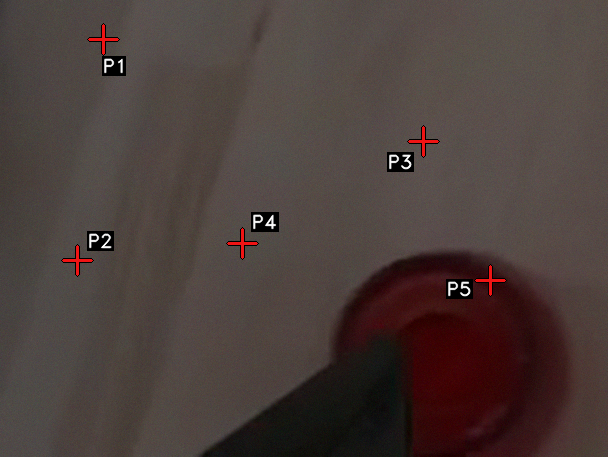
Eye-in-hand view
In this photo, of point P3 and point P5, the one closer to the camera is point P5.
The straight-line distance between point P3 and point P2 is 4.7 inches.
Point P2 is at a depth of 13.1 inches.
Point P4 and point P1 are 3.5 inches apart.
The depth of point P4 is 12.7 inches.
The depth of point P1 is 13.7 inches.
